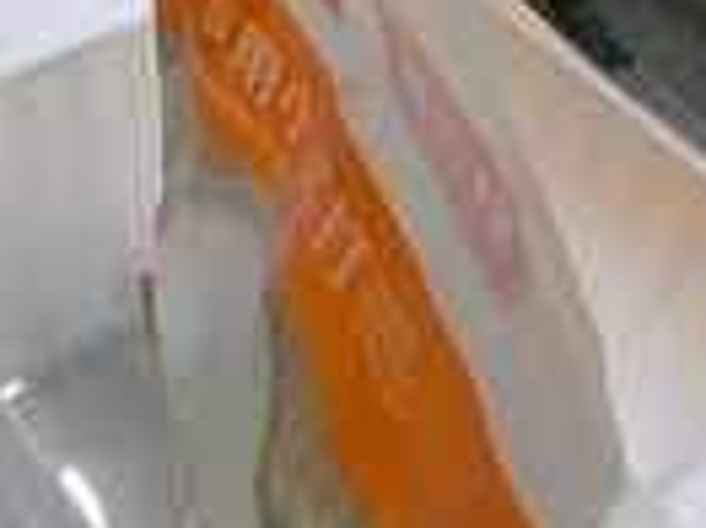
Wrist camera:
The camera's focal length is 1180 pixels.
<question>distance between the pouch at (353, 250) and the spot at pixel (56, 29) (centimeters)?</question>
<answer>~24.8cm.</answer>
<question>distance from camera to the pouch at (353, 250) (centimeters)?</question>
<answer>~18.2cm.</answer>
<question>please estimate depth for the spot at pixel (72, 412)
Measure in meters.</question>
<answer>~0.299m.</answer>
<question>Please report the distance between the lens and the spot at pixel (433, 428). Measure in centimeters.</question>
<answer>~16.7cm.</answer>
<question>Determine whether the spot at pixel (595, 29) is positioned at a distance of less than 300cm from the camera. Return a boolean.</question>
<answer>True</answer>
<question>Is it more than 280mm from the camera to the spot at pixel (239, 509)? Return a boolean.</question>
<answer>False</answer>
